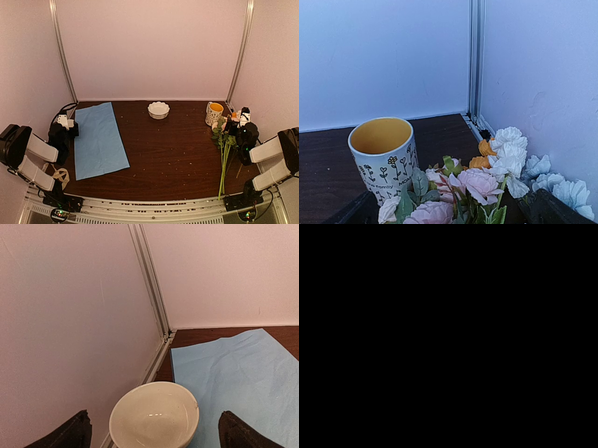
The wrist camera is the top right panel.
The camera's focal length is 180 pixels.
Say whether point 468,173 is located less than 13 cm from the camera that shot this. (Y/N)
N
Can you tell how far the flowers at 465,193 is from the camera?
18.5 cm
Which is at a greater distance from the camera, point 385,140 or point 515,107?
point 515,107
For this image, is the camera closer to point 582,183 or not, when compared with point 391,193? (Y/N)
Y
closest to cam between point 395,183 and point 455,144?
point 395,183
